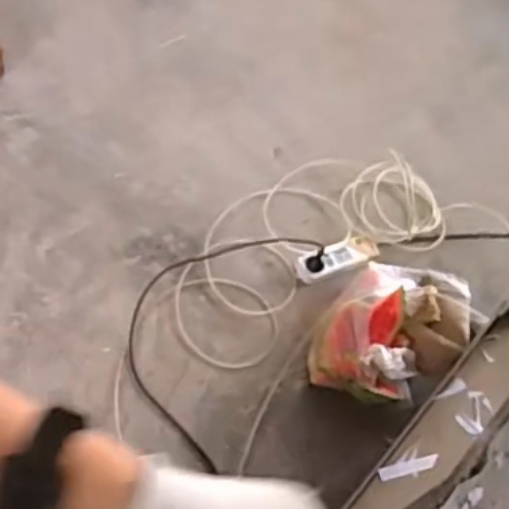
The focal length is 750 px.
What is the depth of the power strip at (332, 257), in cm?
154.6
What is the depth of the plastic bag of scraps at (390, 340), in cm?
140.6
